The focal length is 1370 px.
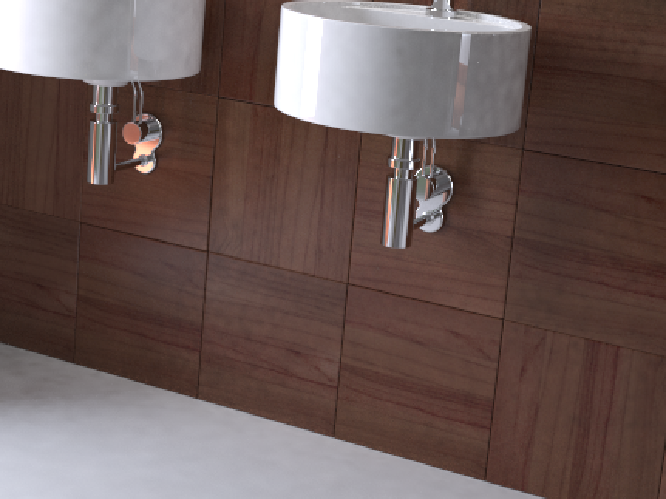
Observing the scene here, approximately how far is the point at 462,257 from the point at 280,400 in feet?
1.67

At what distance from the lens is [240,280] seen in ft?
9.04

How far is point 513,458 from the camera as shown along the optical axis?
257 cm

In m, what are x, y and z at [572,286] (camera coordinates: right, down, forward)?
(0.42, 0.06, 2.45)

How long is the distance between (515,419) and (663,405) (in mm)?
276

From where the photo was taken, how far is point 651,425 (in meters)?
2.44

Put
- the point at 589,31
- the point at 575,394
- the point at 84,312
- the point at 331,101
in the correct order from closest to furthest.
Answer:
the point at 331,101 < the point at 589,31 < the point at 575,394 < the point at 84,312

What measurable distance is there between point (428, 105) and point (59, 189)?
1103 millimetres

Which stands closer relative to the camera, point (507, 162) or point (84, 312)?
point (507, 162)

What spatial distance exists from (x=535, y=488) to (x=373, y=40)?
3.12 ft

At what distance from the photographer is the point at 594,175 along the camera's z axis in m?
2.39

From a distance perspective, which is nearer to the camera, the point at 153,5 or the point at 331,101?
the point at 331,101

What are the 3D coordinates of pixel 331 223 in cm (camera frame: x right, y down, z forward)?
(0, -5, 264)

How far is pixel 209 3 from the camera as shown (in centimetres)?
266

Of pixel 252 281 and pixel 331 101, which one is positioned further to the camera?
pixel 252 281

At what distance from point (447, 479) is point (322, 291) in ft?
1.40

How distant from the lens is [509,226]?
248 cm

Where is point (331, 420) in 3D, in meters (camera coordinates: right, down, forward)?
(0.00, 0.34, 2.73)

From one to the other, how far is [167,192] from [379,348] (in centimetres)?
54

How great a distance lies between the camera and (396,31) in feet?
6.76

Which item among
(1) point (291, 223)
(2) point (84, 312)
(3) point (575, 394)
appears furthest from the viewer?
(2) point (84, 312)

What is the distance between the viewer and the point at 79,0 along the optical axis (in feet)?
7.62

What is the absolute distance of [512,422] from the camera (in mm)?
2554
